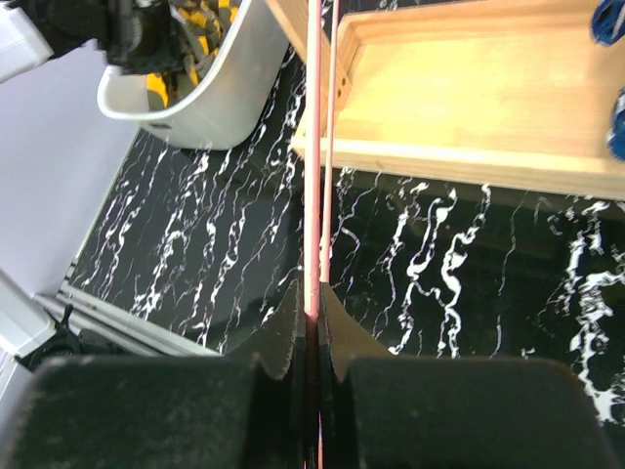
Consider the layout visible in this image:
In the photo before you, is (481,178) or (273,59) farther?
(273,59)

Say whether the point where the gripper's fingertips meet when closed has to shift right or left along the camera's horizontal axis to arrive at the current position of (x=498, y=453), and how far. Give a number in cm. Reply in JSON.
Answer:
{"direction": "right", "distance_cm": 1.6}

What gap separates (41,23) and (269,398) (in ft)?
1.637

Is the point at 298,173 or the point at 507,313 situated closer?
the point at 507,313

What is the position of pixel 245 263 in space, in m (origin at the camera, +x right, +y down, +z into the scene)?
(-0.107, 0.037, 0.579)

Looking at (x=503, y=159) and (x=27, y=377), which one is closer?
(x=503, y=159)

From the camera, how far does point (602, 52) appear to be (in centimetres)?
44.5

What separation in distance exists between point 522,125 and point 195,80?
445 millimetres

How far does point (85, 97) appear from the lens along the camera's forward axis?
0.809 metres

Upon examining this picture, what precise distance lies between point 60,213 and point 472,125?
822mm

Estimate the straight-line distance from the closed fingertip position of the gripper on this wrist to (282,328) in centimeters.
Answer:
5.6

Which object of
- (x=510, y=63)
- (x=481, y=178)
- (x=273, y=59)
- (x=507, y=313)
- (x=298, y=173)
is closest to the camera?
(x=507, y=313)

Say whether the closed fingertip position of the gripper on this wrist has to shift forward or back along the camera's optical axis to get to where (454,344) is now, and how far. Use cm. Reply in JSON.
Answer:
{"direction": "forward", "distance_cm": 26.6}

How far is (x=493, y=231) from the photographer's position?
1.434 ft

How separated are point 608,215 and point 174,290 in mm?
594

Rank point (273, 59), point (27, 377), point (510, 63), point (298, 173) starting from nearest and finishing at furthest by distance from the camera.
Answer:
point (510, 63) < point (298, 173) < point (273, 59) < point (27, 377)

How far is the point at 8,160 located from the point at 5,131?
5.4 centimetres

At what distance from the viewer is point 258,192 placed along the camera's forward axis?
2.022ft

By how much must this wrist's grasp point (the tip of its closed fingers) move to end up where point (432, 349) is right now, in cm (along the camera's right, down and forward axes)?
(13.0, 10.3, 27.4)

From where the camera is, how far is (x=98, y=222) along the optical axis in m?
0.786

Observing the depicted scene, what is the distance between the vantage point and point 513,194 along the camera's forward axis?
441mm

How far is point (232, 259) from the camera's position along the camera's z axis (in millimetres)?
592

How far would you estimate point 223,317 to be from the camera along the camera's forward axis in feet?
1.848

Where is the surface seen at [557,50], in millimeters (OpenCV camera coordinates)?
(300, -234, 470)

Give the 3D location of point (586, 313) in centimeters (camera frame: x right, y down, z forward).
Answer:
(26.5, 7.3, 37.2)

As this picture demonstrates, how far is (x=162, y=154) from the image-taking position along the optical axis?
0.767 m

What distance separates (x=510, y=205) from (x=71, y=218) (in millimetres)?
858
